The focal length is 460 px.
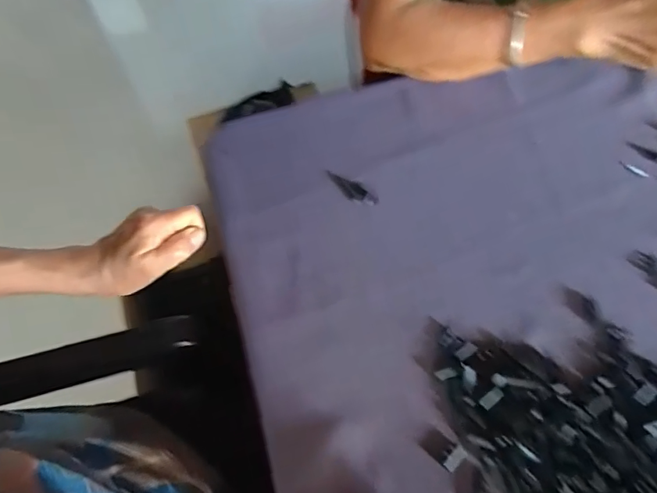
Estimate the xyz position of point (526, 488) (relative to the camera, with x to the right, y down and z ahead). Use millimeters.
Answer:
(132, 161, 302)

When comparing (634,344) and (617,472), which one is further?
(634,344)

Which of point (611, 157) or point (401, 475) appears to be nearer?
point (401, 475)

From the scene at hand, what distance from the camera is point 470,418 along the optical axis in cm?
33.0

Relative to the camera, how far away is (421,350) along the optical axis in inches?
14.42

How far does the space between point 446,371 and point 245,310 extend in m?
0.171

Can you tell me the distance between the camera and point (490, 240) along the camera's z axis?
410mm

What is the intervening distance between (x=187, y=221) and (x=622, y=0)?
440mm

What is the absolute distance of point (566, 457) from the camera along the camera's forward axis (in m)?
0.299

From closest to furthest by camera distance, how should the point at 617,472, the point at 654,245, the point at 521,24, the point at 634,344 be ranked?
the point at 617,472 → the point at 634,344 → the point at 654,245 → the point at 521,24

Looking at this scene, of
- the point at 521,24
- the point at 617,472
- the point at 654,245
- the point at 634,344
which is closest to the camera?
the point at 617,472

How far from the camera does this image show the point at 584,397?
13.07 inches

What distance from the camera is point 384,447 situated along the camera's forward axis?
1.082 ft

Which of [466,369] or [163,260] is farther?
[163,260]

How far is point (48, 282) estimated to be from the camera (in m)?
0.376

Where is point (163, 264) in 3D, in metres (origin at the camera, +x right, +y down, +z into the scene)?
(-0.140, 0.015, 0.387)

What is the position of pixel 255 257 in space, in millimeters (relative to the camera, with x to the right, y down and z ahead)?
(-66, 10, 415)

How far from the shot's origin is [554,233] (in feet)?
1.348

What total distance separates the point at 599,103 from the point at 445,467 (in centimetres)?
40.8

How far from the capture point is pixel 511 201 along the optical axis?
16.93 inches

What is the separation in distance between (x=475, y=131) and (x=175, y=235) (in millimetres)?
315

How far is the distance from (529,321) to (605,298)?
6.7 centimetres

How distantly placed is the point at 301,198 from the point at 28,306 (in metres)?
0.273
